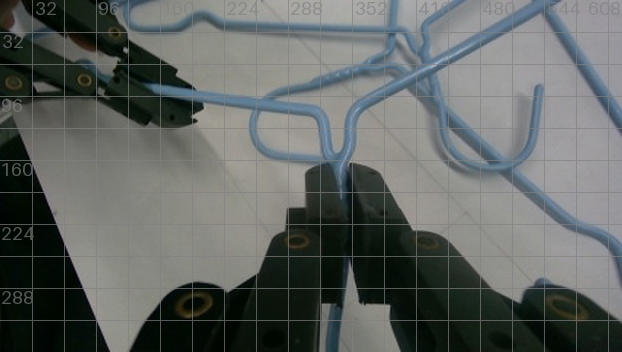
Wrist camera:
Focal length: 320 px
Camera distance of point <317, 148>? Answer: 19.2 cm.
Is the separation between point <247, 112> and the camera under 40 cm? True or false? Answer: True.
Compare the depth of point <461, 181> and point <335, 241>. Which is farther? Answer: Point <461, 181>.
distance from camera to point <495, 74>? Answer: 18.9 cm.
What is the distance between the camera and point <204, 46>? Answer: 22.7 cm.
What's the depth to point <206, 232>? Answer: 18.7 cm.
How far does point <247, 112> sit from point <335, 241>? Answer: 15.0 cm.
